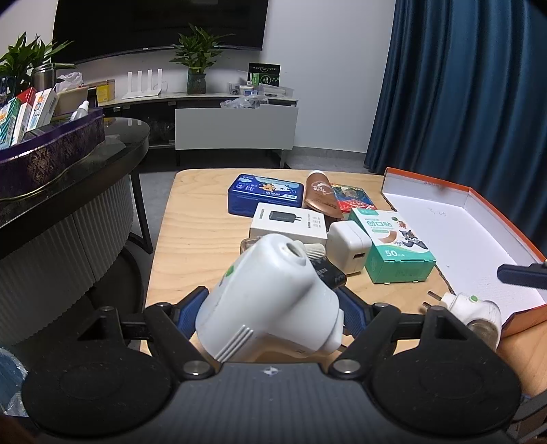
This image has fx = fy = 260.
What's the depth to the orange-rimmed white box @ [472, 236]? Depth: 34.1 centimetres.
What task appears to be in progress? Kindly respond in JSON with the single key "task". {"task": "grasping a white, angular object at the table"}
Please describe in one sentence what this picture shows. The picture shows a black gripper at a white, angular object above a wooden table holding assorted boxes and other items, with a dark table, plants and a blue curtain in the surrounding room.
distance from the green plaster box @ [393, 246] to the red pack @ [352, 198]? The distance is about 12.8 centimetres.
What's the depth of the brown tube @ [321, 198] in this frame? That's 30.4 centimetres.
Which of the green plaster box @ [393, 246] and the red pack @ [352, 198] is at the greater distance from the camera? The red pack is further.
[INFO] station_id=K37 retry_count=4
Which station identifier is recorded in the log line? The recorded station identifier is K37.
